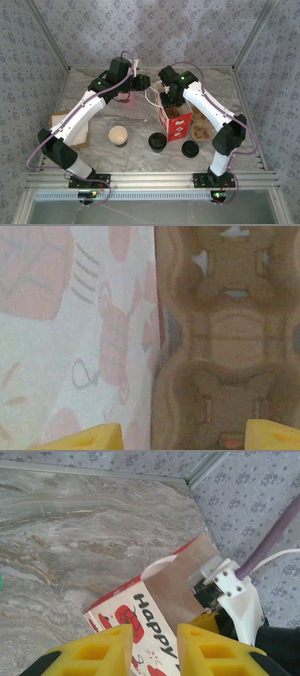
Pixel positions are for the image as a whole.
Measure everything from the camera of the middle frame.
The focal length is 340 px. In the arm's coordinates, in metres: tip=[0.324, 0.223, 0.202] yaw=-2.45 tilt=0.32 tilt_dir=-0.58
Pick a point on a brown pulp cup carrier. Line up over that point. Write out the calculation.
Brown pulp cup carrier: at (236, 361)
Where the gripper would land: (202, 339)
Error right in the image ≈ 0.021 m
Error up in the image ≈ -0.015 m
Image right, in the arm's axes = (cos(yaw), sin(yaw)) = (cos(-2.45), sin(-2.45)) = (-0.770, -0.638)
Image up, in the arm's axes = (-sin(yaw), cos(yaw)) = (0.638, -0.770)
Move = error right × image right + error up × image up = 0.021 × (-0.770, -0.638) + (-0.015) × (0.638, -0.770) = (-0.026, -0.002) m
Goal = tip + move = (0.324, 0.223) + (-0.026, -0.002) = (0.298, 0.221) m
Length of the move = √((-0.026)² + (-0.002)²) = 0.026 m
Lined up before the move (within 0.02 m)? 0.026 ≥ 0.02, so no
